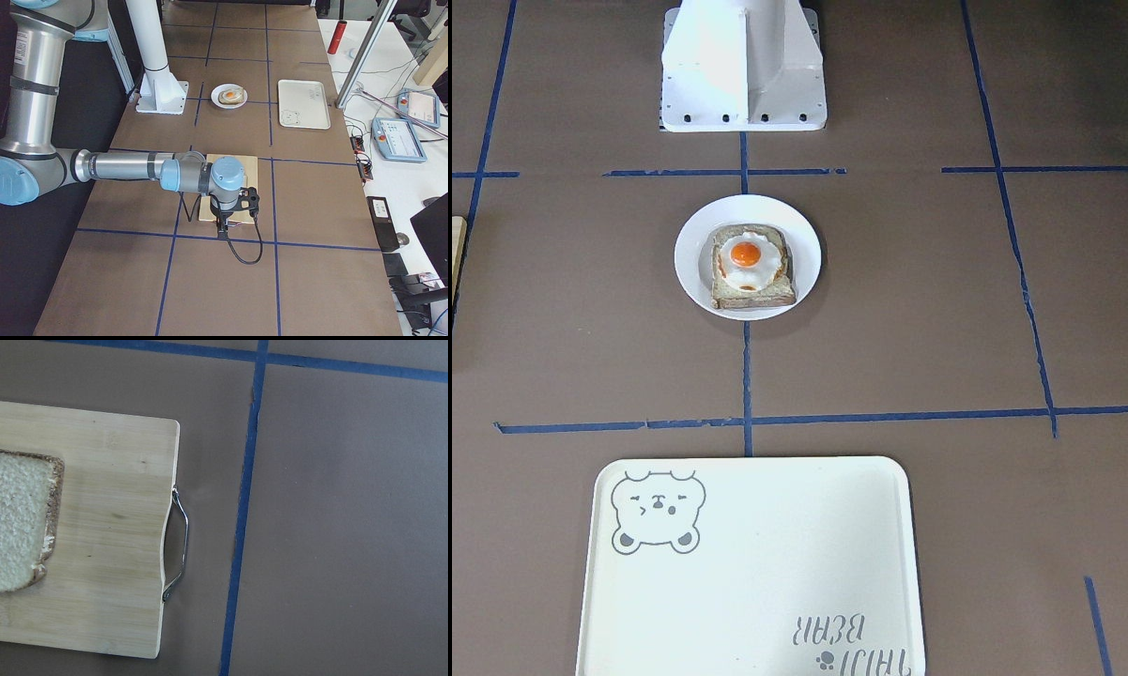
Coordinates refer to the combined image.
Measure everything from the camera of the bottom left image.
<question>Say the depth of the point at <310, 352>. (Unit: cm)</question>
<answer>32.1 centimetres.</answer>
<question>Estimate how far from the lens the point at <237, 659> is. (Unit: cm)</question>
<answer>34.2 centimetres.</answer>
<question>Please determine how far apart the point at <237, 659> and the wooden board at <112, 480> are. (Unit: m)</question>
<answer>0.225 metres.</answer>
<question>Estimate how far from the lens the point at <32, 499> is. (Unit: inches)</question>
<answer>12.5 inches.</answer>
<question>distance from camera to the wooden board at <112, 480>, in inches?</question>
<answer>12.6 inches.</answer>
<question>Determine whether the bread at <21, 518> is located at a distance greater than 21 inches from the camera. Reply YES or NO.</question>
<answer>NO.</answer>
